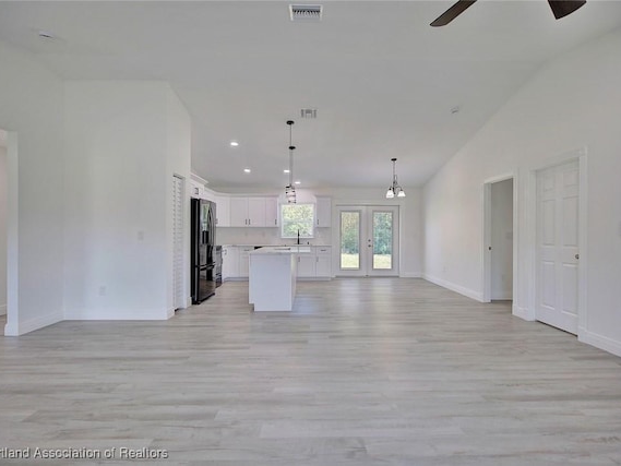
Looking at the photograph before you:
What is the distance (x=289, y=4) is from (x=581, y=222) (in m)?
3.67

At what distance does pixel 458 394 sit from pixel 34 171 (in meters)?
4.92

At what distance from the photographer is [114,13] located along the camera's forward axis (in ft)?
10.2

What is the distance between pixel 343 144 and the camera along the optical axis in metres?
6.27

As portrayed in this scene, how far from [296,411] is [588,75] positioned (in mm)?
4281

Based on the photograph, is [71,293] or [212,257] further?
[212,257]

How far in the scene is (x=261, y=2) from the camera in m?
2.96

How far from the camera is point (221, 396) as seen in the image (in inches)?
91.1

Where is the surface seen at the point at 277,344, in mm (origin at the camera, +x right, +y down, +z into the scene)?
(-330, 1133, 3416)

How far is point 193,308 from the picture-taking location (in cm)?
514

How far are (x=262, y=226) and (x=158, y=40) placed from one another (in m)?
5.59

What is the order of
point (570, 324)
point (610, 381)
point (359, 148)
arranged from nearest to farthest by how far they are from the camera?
1. point (610, 381)
2. point (570, 324)
3. point (359, 148)

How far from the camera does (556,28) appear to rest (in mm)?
3279

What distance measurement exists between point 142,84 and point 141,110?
1.09 feet

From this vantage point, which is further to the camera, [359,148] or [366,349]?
[359,148]

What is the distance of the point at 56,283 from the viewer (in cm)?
433

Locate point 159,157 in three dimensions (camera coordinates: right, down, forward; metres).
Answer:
(-1.98, -0.99, 4.45)

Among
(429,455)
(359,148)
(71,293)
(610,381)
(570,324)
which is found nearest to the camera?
(429,455)

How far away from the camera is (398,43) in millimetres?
3517

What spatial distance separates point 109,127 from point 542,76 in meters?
5.51

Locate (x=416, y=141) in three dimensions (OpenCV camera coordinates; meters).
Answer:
(1.95, -1.68, 6.09)

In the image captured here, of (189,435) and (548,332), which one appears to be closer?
(189,435)

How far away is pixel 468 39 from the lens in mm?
3459
